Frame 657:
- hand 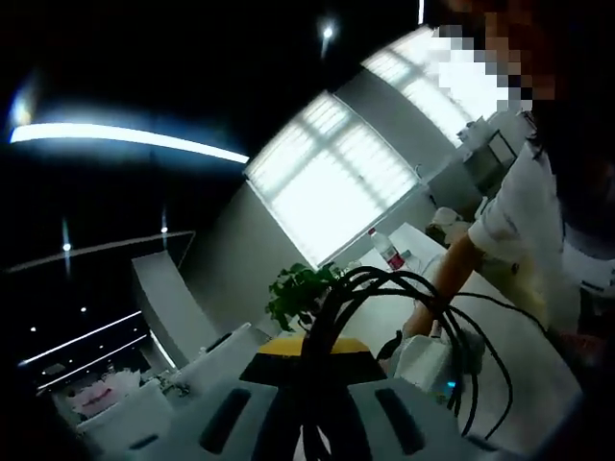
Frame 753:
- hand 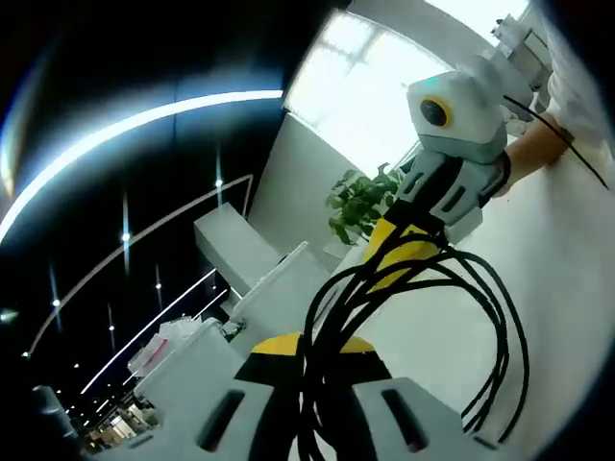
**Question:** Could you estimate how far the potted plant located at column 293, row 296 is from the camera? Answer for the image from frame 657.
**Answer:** 0.93 metres

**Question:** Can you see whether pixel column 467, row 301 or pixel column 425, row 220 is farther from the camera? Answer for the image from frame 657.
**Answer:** Pixel column 425, row 220

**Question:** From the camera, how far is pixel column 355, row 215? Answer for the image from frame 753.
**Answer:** 0.84 metres

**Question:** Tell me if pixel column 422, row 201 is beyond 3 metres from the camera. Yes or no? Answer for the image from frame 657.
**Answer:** No

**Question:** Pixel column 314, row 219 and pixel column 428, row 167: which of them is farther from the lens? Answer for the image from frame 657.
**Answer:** Pixel column 314, row 219

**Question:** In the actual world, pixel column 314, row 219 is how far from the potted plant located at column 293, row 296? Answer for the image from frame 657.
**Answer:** 1.83 metres

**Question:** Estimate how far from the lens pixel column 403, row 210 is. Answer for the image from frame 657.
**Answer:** 2.25 metres

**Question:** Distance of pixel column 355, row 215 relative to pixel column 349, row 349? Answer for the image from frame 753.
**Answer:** 0.79 metres

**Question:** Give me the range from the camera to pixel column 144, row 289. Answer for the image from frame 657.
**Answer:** 1.99 metres

